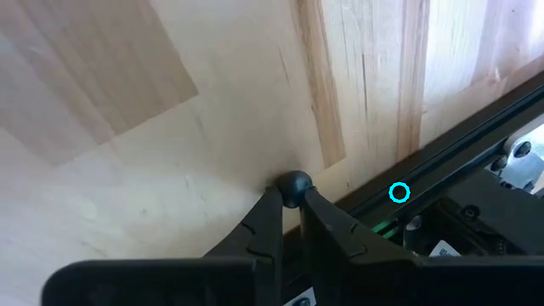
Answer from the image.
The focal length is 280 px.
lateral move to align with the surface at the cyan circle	right: 5.3 cm
